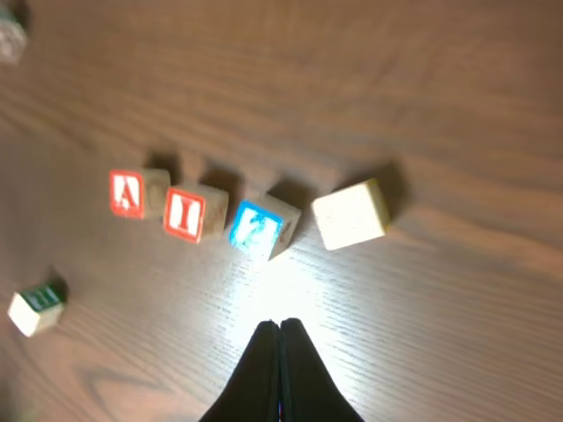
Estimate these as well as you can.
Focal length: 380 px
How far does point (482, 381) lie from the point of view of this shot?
217 mm
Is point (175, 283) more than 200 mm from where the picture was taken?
Yes
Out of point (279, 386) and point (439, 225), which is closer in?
Point (279, 386)
